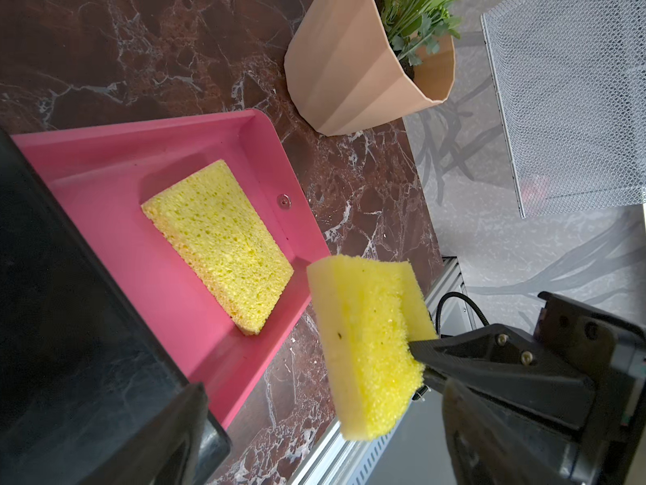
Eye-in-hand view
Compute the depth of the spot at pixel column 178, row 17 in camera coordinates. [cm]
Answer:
31.8 cm
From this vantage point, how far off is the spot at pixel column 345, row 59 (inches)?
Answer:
12.4 in
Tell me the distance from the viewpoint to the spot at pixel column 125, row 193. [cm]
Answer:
17.1 cm
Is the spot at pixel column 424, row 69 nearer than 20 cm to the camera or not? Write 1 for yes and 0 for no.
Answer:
0
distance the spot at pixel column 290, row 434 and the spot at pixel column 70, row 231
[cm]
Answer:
37.1 cm
